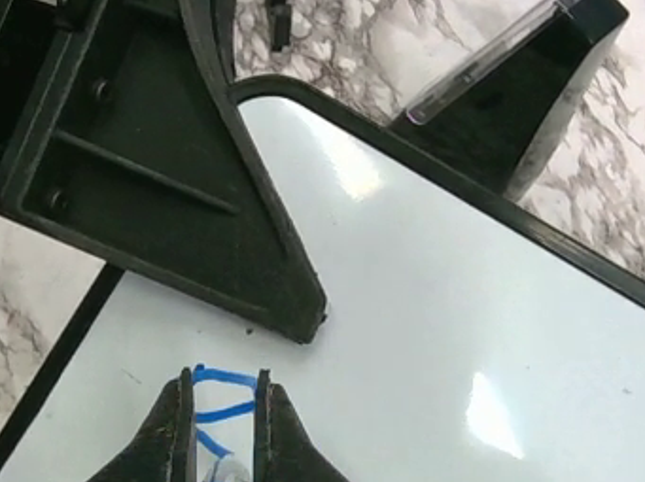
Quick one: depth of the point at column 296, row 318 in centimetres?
Approximately 18.2 centimetres.

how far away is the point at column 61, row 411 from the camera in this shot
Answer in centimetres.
Approximately 19.1 centimetres.

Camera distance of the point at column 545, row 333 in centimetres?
Approximately 18.8 centimetres.

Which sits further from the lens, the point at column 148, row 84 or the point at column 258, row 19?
The point at column 258, row 19.

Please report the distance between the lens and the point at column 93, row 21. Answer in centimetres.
Approximately 18.0 centimetres.

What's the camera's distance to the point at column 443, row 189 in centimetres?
Approximately 19.6 centimetres.

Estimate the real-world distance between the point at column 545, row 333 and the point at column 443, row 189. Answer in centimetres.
Approximately 4.4 centimetres.

